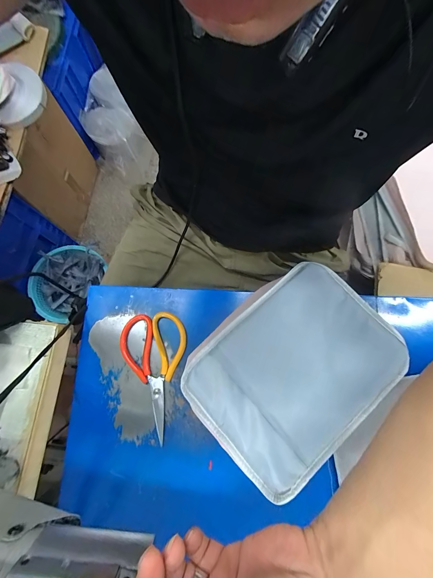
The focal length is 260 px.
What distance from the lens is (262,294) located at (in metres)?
0.436

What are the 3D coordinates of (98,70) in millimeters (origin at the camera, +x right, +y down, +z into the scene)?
(-504, -929, 1089)

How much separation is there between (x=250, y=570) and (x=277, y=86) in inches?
13.75

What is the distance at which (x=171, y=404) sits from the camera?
1.326ft

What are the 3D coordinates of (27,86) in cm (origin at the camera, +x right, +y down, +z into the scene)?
(-52.6, -56.3, 71.0)

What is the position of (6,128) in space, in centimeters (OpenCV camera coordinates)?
(-57.4, -43.6, 69.7)

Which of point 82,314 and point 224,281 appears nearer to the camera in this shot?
point 82,314

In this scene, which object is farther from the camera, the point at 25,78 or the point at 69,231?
the point at 69,231

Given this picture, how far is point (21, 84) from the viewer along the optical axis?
0.709 meters

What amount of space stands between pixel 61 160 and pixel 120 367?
3.068ft

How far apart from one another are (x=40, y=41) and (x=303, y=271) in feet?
3.240

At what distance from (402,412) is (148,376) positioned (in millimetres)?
326

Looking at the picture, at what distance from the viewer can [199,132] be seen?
27.5cm

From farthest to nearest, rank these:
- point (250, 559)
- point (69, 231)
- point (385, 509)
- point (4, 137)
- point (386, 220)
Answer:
point (69, 231), point (4, 137), point (386, 220), point (250, 559), point (385, 509)

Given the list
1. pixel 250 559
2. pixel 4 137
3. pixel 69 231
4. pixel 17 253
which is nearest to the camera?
pixel 250 559

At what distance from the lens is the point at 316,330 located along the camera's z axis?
16.40 inches

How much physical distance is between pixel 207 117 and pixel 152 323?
0.300 meters

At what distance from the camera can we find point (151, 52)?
21.9cm

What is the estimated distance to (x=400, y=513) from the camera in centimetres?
15.5

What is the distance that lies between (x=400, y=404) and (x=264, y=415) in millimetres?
208

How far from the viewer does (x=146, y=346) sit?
0.414 meters

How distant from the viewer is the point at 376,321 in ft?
1.372

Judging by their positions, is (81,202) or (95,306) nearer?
(95,306)
